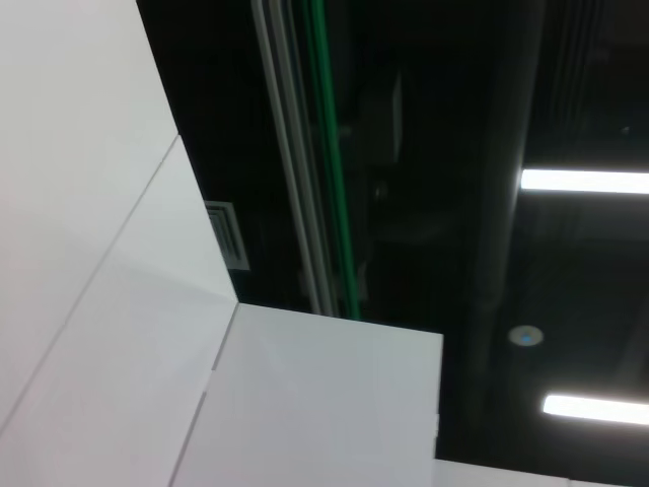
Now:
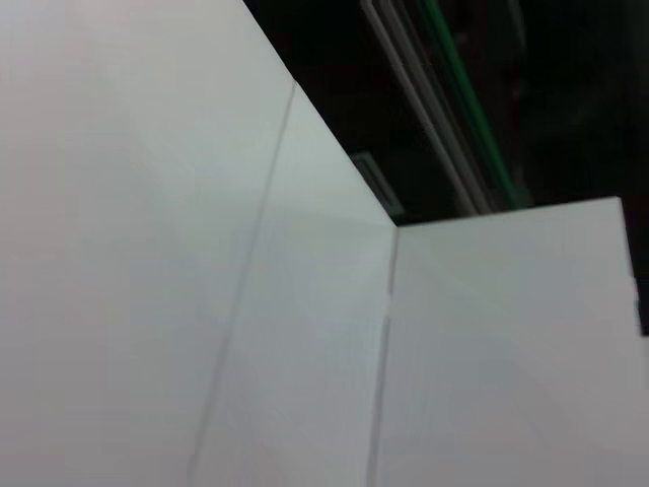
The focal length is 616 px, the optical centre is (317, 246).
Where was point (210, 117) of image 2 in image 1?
[78, 151]
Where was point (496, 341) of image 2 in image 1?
[301, 443]
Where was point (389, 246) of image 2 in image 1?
[227, 320]
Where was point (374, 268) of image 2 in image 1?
[205, 339]
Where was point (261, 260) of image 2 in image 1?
[87, 312]
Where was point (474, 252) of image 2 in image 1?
[304, 347]
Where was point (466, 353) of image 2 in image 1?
[270, 449]
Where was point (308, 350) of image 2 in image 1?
[109, 418]
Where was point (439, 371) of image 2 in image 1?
[238, 463]
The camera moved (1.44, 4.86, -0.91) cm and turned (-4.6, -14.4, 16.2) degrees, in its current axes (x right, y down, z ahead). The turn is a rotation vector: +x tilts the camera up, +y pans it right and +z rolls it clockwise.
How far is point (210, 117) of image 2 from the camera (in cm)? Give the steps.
In image 1: (78, 151)
Lens distortion: small
Corrected for the turn = (78, 151) rotated by (4.6, 14.4, -16.2) degrees = (218, 154)
Disparity in y = 154 - 117 = 37 px
Pixels from centre = 154 - 246 = -92 px
Depth = (focal length * move down - pixels from centre * move ahead) / disparity = (616 * 4.86 - (-92) * (-0.91)) / 37 = (2993.76 - 83.72) / 37 = 2910.04 / 37 = 78.6 cm
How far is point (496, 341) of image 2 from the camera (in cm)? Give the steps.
In image 1: (301, 443)
Lens distortion: small
Corrected for the turn = (301, 443) rotated by (4.6, 14.4, -16.2) degrees = (505, 371)
Disparity in y = 371 - 341 = 30 px
Pixels from centre = 371 - 246 = 125 px
Depth = (focal length * move down - pixels from centre * move ahead) / disparity = (616 * 4.86 - 125 * (-0.91)) / 30 = (2993.76 - (-113.75)) / 30 = 3107.51 / 30 = 103.6 cm
